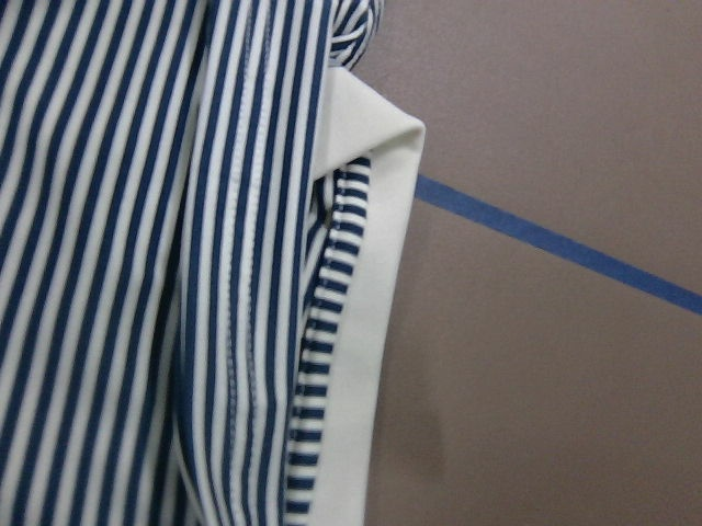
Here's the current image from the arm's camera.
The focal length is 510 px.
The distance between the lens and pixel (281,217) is 160 mm.
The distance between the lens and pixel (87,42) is 152 mm.
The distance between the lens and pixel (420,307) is 188 mm.
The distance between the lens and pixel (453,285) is 196 mm.
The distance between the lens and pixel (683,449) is 233 mm.
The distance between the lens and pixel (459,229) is 201 mm.
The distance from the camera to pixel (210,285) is 149 mm.
